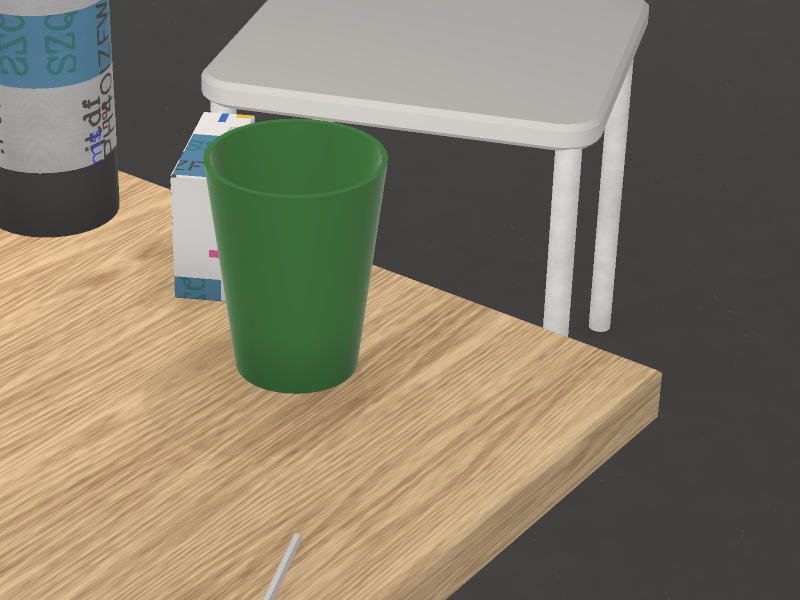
From the cup located at (x=296, y=246) to pixel (x=62, y=19) it is 22 cm.
Seen from the camera, the cup located at (x=296, y=246) lies at a depth of 90 cm.
Between pixel (x=480, y=99) and pixel (x=773, y=126), the one lying at greater depth is pixel (x=773, y=126).
The camera is separated from pixel (x=26, y=103) by 105 cm.
The direct distance between pixel (x=465, y=82) and pixel (x=26, y=103) works out to 109 cm.
The vector from pixel (x=480, y=99) to pixel (x=222, y=558) has a length of 127 cm.
The vector from pixel (x=773, y=126) to pixel (x=622, y=461) has a length of 102 cm.
Between pixel (x=62, y=19) and pixel (x=622, y=461), the one that lies farther from the camera is pixel (x=622, y=461).
